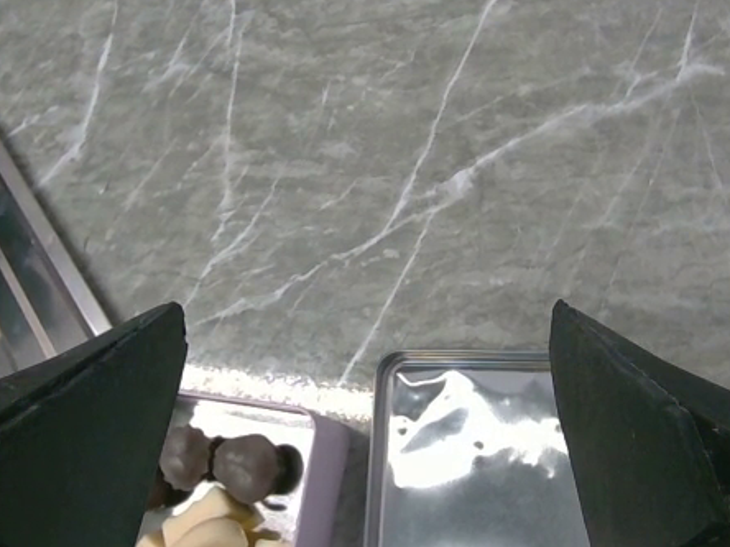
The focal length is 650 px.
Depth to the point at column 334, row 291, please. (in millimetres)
351 mm
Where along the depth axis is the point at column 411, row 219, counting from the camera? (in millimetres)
353 mm
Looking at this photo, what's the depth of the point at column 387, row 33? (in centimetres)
39.9 cm
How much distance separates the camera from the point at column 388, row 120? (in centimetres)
37.8 cm
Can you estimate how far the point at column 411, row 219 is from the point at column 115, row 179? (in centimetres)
20.0 cm
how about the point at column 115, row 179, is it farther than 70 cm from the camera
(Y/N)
N
